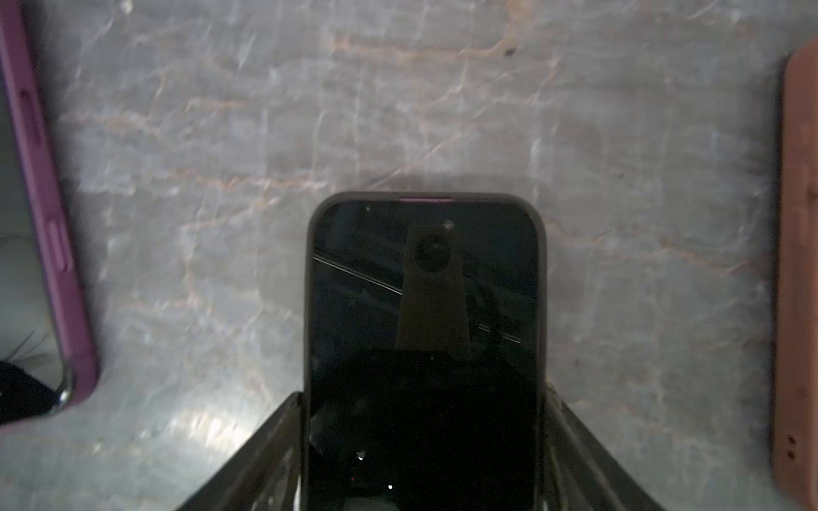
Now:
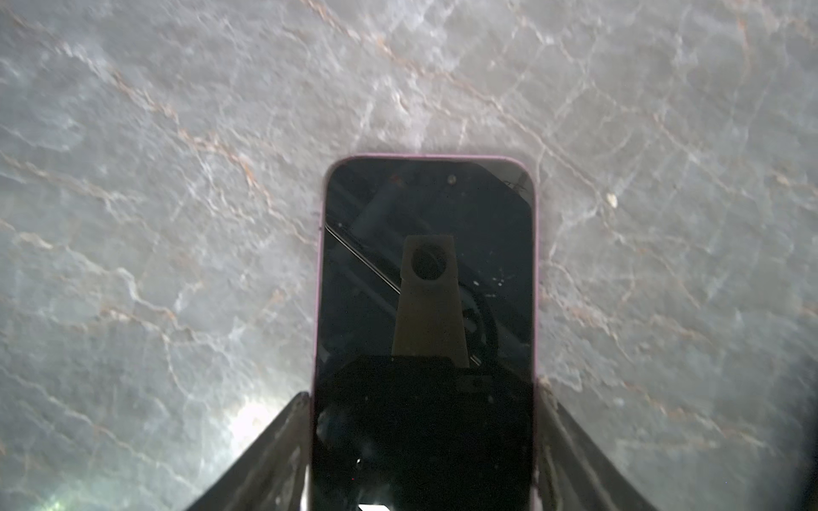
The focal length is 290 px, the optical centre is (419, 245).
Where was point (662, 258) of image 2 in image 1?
[186, 43]
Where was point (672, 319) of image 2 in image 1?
[209, 98]
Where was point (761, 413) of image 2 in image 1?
[314, 157]
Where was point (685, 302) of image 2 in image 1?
[218, 77]
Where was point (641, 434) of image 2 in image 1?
[201, 215]
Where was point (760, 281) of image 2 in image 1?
[289, 32]
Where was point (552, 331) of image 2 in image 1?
[93, 147]
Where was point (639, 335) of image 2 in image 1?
[179, 123]
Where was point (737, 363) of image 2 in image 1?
[281, 118]
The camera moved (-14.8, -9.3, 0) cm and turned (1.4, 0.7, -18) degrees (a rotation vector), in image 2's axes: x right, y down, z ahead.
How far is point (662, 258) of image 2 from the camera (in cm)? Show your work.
Match in image 1: (186, 43)
Lens distortion: small, but non-square pixels can throw off triangulation
Depth ≈ 10.5 cm
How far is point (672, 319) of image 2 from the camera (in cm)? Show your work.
Match in image 1: (209, 98)
Lens distortion: small, but non-square pixels can throw off triangulation
Depth ≈ 10.3 cm
